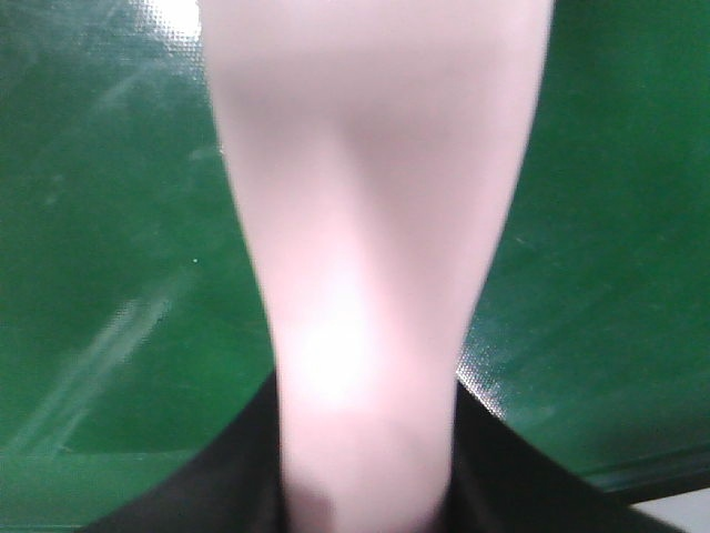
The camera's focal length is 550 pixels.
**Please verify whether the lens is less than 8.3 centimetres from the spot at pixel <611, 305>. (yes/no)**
no

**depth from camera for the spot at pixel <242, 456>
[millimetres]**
77 millimetres

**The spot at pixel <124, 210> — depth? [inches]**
6.3 inches

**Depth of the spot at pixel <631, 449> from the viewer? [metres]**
0.196 metres

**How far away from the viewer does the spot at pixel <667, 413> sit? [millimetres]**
190 millimetres

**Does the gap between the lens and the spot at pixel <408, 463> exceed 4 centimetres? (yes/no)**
yes

